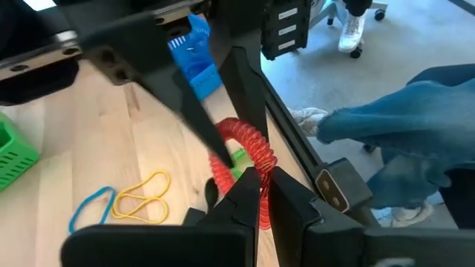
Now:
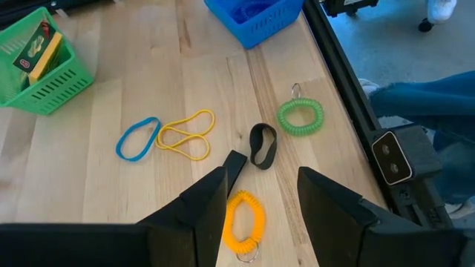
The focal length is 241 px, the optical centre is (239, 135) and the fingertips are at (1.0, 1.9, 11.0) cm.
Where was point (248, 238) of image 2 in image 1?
out of view
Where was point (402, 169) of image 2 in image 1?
[341, 202]
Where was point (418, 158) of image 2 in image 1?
[351, 190]
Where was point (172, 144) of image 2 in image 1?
[129, 212]
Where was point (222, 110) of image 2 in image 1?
[176, 169]
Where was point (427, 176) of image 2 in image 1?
[362, 205]
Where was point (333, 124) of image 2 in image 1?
[282, 166]
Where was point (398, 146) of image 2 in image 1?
[334, 182]
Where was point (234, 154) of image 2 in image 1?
[192, 211]
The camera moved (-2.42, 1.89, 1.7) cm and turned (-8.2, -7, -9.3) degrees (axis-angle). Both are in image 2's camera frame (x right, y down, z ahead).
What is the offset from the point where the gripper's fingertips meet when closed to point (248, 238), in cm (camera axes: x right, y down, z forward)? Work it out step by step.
Same point in image 1: out of view, so can't triangulate
Estimated depth ≈ 24.1 cm
Right of the camera = (x - centre x) × depth / focal length = (248 - 239) × 24.1 / 241 = 0.9 cm
Down from the camera = (y - centre y) × depth / focal length = (238 - 135) × 24.1 / 241 = 10.3 cm
From the fingertips = (right, down, depth) - fingertips = (0.9, 10.3, 24.1) - (1.0, 1.9, 11.0) = (-0.1, 8.4, 13.1) cm
Between the fingers? no
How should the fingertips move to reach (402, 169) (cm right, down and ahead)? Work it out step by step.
Same point in image 1: (341, 202)
Lens distortion: small
Corrected for the turn = (341, 202) rotated by (8.2, 7, 9.3) degrees = (363, 187)
Shift in x = 363 - 402 = -39 px
Pixels from centre = 363 - 239 = 124 px
Depth = (focal length × move right - pixels from centre × move ahead) / shift = (241 × (-2.42) - 124 × 1.7) / (-39) = (-583.22 - 210.8) / (-39) = -794.02 / (-39) = 20.4 cm
Right of the camera ≈ 14.0 cm
Down from the camera ≈ 2.9 cm
From the fingertips = (right, down, depth) - fingertips = (14.0, 2.9, 20.4) - (1.0, 1.9, 11.0) = (13.0, 1.0, 9.4) cm
Between the fingers? no
